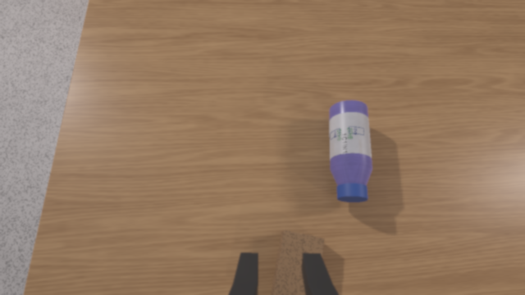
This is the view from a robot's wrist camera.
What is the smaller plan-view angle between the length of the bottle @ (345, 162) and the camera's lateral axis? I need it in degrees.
86
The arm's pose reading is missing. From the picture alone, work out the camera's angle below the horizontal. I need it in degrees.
68
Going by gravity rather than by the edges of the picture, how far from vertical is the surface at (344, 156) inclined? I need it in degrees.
54
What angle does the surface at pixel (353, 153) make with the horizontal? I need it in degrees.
14
